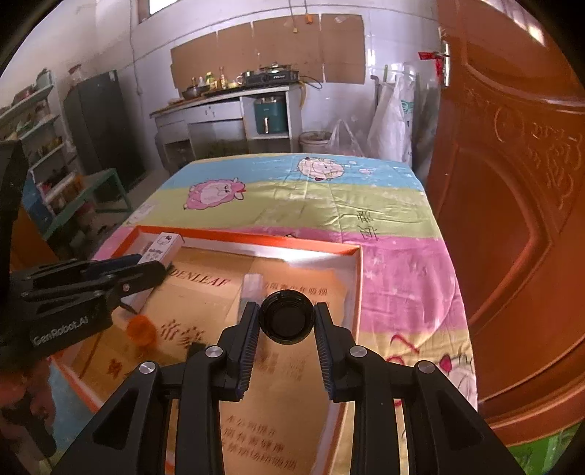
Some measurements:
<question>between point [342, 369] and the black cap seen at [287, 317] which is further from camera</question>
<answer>black cap seen at [287, 317]</answer>
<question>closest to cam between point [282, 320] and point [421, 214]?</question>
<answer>point [282, 320]</answer>
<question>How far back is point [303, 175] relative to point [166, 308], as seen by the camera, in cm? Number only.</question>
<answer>17.9</answer>
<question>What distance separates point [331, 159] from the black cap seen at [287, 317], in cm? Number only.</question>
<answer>39.5</answer>
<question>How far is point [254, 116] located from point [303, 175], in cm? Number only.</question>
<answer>136.8</answer>
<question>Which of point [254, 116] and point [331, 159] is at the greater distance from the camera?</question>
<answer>point [254, 116]</answer>
